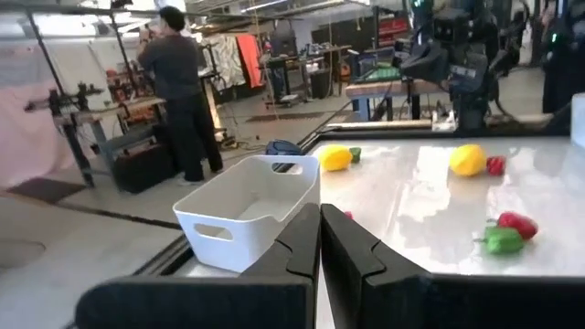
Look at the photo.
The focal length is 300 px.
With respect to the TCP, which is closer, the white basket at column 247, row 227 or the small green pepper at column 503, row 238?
The white basket
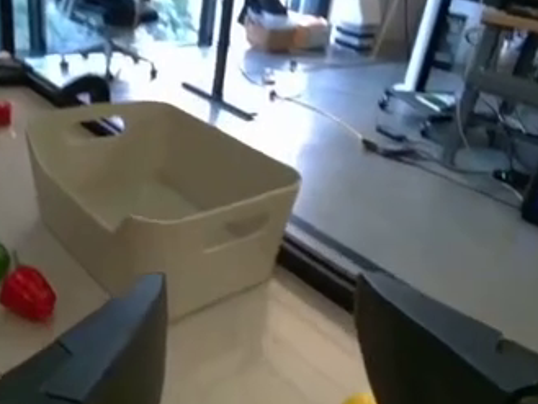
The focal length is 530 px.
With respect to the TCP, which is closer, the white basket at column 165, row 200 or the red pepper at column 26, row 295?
The red pepper
